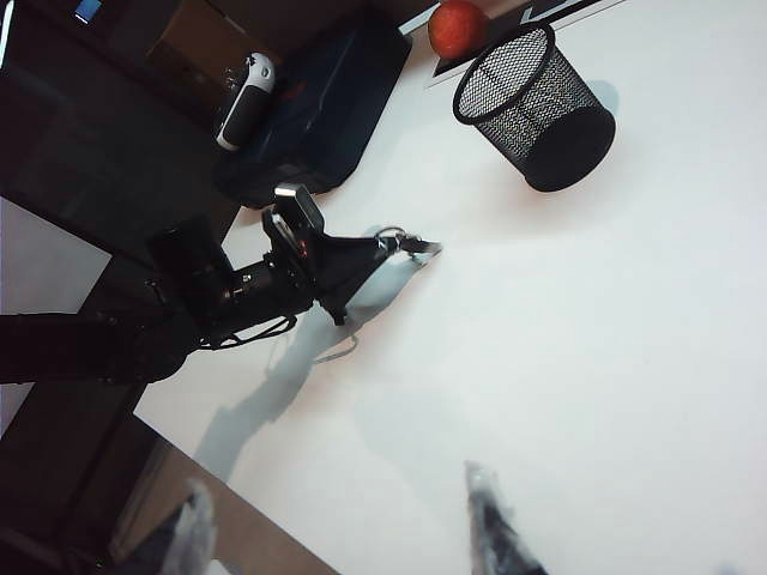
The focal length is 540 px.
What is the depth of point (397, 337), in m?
0.513
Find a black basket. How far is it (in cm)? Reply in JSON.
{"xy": [520, 92], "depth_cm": 38.2}
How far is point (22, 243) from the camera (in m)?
2.084
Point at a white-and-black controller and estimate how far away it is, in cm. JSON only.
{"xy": [243, 107], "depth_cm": 86.3}
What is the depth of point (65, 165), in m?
2.656
